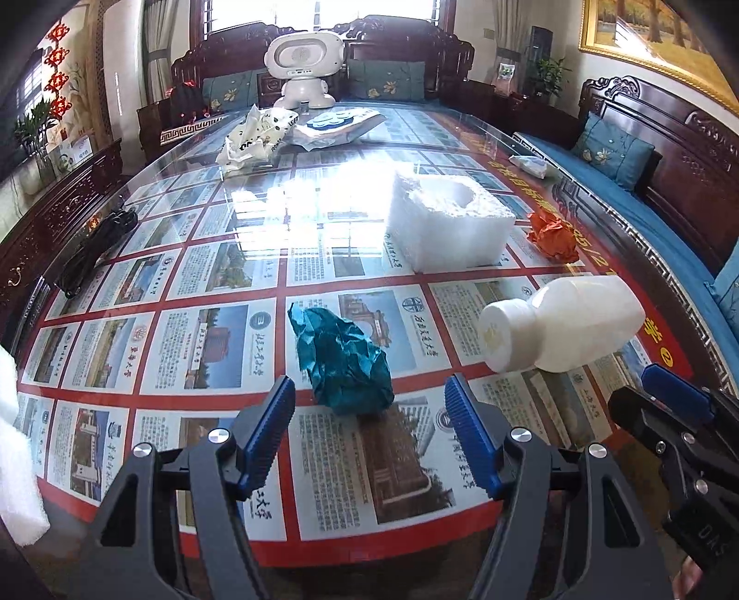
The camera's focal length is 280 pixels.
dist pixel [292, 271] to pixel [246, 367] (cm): 9
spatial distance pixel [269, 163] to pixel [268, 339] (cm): 33
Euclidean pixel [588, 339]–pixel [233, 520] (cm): 18
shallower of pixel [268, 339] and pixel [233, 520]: pixel [233, 520]
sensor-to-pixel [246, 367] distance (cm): 16
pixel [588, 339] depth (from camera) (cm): 13
